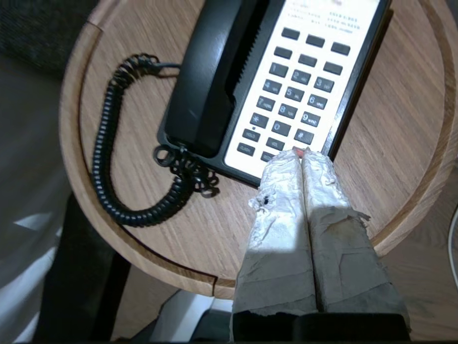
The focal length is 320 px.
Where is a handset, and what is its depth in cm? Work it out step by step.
Pixel: (197, 115)
Edge pixels: (183, 60), (238, 79)
Span in pixels = sqrt((238 - 183)**2 + (79 - 60)**2) = 58 px
Real span ~ 4.5 cm
Depth = focal length * real span / span in pixels = 320 * 4.5 / 58 = 24.8 cm
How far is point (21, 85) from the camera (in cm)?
46.0
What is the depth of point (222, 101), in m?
0.257
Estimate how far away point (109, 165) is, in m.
0.314
